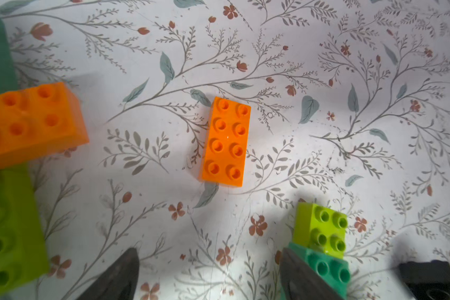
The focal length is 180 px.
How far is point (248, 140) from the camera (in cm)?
15.7
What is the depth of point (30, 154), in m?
0.11
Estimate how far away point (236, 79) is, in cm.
16.7
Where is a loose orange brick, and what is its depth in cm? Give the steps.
Position in the image: (225, 141)
Endpoints: (220, 183), (234, 101)
Size in pixels = √((234 - 220)² + (183 - 101)²) = 83 px
Physical size ≈ 6.3 cm
Distance from the camera = focal length · physical size / size in pixels = 180 · 6.3 / 83 = 13.7 cm
